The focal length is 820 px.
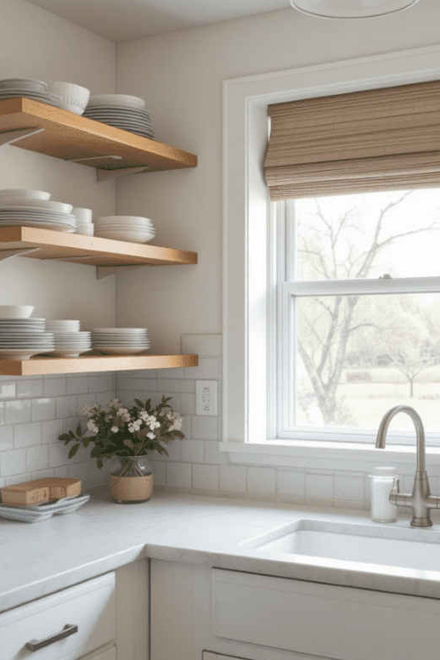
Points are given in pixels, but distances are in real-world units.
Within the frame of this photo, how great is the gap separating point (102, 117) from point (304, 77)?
73 centimetres

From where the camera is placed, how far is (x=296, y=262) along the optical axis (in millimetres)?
3081

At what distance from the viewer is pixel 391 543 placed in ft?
8.32

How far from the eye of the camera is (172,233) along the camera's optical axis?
3.15m

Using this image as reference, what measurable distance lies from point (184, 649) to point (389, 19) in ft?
6.88

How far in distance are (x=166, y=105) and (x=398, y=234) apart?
1.04m

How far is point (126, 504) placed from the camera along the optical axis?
286 cm

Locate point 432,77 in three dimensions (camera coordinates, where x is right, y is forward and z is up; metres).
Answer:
(0.71, 2.71, 0.84)

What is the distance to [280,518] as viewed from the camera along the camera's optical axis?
105 inches

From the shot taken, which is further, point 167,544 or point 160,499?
point 160,499

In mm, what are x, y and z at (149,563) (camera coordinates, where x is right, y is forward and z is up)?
(-202, 2363, -672)

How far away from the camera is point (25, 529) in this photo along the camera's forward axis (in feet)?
8.11

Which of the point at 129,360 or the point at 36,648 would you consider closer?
the point at 36,648

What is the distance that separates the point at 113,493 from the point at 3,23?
1.66m

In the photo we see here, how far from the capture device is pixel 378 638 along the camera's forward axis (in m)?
2.03

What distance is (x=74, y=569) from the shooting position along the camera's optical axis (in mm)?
2057

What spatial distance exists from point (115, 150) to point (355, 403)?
1236mm

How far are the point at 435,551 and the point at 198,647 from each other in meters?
0.77

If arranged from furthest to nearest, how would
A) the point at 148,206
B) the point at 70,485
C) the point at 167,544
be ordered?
the point at 148,206 → the point at 70,485 → the point at 167,544

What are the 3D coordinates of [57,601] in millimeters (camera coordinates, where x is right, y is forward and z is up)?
(-399, 2018, -667)

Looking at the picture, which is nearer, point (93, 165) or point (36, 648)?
point (36, 648)

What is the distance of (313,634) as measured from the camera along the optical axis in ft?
6.90

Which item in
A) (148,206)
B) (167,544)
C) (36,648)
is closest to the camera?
(36,648)
